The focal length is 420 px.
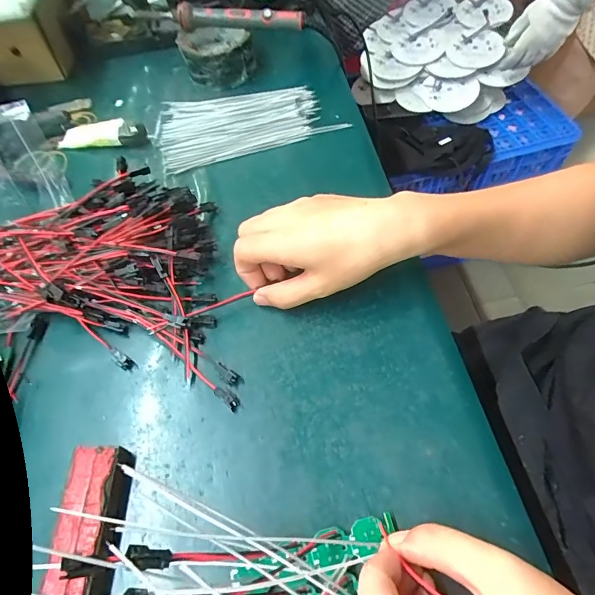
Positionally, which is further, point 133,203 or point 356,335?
point 133,203

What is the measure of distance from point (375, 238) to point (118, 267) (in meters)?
0.196

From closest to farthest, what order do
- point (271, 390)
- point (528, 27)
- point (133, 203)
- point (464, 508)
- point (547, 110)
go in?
point (464, 508)
point (271, 390)
point (133, 203)
point (528, 27)
point (547, 110)

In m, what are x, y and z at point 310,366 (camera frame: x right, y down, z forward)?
(0.009, 0.050, 0.299)

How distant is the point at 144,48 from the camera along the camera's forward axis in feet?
1.766

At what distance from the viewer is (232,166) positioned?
41.8cm

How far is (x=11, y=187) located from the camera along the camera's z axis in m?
0.362

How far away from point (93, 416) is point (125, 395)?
2.5cm

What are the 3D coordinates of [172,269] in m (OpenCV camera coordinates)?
(-0.097, -0.022, 0.326)

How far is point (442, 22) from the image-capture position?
3.123 feet

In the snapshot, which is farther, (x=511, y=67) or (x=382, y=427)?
(x=511, y=67)

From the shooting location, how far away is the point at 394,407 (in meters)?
0.279

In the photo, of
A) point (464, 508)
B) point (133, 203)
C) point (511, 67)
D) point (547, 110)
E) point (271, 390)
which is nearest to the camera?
point (464, 508)

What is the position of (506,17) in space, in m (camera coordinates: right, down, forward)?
(0.455, -0.609, 0.912)

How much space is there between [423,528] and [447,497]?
4.9 centimetres

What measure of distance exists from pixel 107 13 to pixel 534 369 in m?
0.636

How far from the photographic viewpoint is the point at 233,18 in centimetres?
45.8

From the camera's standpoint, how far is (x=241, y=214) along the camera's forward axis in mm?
387

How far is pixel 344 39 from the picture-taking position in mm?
1114

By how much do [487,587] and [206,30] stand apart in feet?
1.830

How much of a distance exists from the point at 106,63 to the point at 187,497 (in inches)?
20.56

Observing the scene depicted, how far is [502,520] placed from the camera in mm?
242

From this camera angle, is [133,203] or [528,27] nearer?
[133,203]
